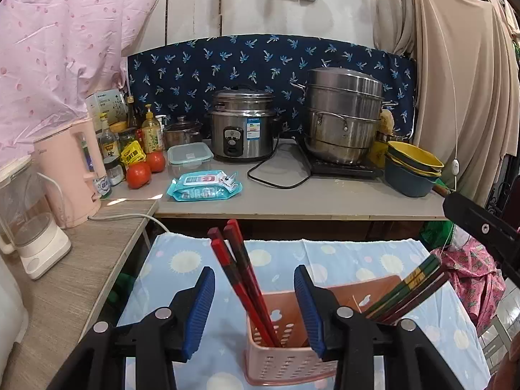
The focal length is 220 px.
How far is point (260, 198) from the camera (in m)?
0.593
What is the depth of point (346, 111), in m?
0.591
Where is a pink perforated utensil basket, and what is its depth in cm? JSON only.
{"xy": [291, 364], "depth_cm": 18.2}
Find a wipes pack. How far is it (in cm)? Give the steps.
Pixel: (212, 185)
Endpoints: (169, 186), (241, 184)
Size in pixels = √((241 − 169)² + (186 − 184)²) = 72 px
Physical size ≈ 20.2 cm
Distance = focal length × physical size ÷ size in pixels = 220 × 20.2 ÷ 72 = 61.7 cm
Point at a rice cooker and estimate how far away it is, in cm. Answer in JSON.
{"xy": [244, 121], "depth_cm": 69.9}
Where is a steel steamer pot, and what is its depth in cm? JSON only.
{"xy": [343, 101], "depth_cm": 57.7}
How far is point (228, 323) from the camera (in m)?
0.312
